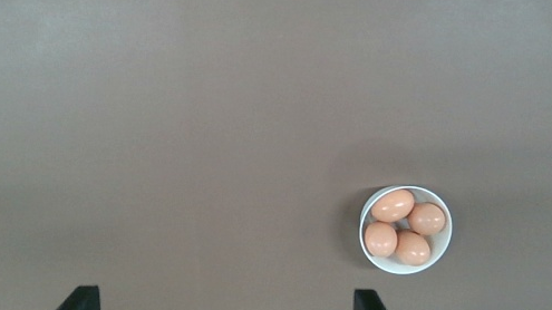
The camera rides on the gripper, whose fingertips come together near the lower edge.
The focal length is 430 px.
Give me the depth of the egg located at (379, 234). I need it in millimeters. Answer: 550mm
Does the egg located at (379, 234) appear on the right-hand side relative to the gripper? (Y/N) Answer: Y
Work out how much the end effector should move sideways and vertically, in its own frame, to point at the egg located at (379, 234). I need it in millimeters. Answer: right: 168mm, then down: 104mm
